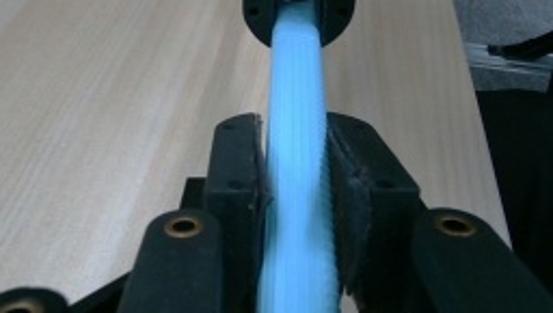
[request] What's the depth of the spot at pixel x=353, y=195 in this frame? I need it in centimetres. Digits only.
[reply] 7.7
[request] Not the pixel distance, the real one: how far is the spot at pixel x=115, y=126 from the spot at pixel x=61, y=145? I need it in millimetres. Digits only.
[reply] 18
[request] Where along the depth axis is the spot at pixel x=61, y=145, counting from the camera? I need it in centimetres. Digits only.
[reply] 14.9
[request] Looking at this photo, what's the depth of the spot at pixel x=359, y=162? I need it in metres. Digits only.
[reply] 0.078
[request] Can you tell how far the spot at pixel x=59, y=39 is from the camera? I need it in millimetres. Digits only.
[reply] 182
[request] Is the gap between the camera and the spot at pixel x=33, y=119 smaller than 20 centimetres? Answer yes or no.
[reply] Yes
